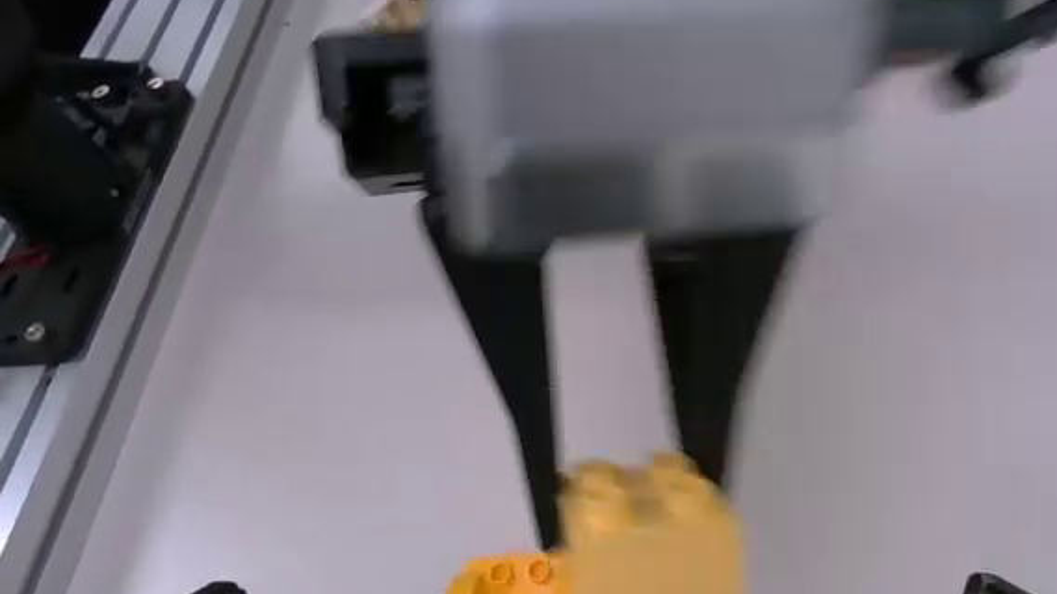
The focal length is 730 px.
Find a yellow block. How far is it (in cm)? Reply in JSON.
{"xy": [654, 535], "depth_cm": 13.7}
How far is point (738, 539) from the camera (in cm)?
14.0
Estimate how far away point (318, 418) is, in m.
0.371
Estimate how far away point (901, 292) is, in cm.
34.3
